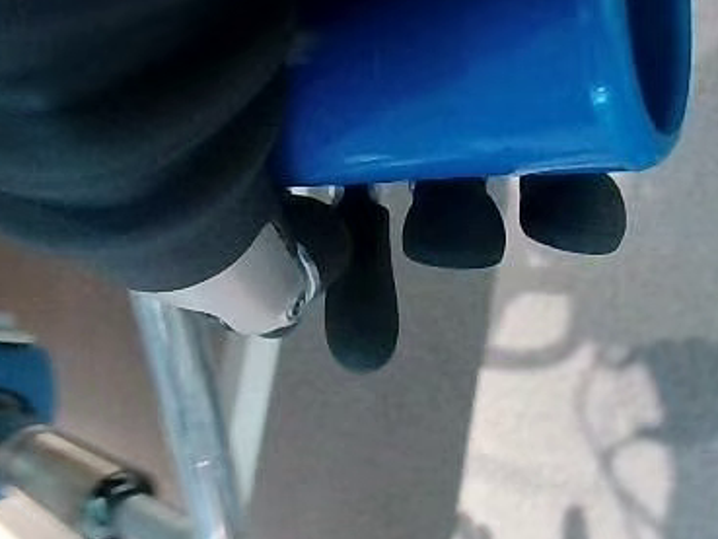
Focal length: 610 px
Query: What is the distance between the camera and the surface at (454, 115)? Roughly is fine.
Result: About 8 cm.
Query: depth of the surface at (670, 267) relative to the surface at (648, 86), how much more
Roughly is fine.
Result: About 37 cm.
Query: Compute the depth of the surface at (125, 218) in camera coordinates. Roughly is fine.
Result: About 7 cm.
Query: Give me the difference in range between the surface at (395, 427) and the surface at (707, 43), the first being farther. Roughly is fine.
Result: About 9 cm.
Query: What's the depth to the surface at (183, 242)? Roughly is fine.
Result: About 7 cm.
